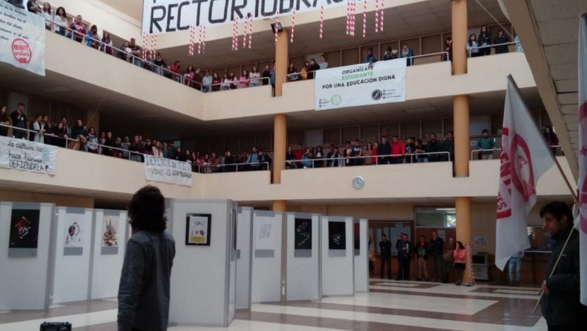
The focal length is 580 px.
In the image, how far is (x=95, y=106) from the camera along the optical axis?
26.1 metres

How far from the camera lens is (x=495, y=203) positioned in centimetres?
2468

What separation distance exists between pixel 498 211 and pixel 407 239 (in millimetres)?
19475

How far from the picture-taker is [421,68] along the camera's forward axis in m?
23.6

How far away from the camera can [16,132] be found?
20017 millimetres

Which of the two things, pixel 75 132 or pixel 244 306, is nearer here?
pixel 244 306

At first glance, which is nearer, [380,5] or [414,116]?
[380,5]

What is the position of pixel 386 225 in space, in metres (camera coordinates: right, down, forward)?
(4.30, 2.77, 27.02)

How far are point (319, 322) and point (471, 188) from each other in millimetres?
12820

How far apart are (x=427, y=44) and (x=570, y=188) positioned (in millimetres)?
24303

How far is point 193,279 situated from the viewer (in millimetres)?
10485

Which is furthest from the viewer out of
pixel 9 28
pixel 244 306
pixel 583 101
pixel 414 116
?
pixel 414 116

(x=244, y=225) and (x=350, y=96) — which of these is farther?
(x=350, y=96)

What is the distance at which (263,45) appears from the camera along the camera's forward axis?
97.7 ft

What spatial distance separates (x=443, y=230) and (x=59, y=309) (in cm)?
1763

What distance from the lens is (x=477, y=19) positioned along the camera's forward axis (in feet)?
86.9

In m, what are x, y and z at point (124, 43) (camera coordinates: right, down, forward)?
(-7.98, -5.76, 26.90)

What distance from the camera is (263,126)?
30.3 metres

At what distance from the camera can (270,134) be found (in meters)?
31.8

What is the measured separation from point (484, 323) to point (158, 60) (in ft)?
67.2

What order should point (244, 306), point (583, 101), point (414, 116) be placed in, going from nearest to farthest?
point (583, 101) < point (244, 306) < point (414, 116)

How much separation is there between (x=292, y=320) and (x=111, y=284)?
5651mm

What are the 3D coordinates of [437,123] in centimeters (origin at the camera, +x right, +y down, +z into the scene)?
(686, -202, 2780)
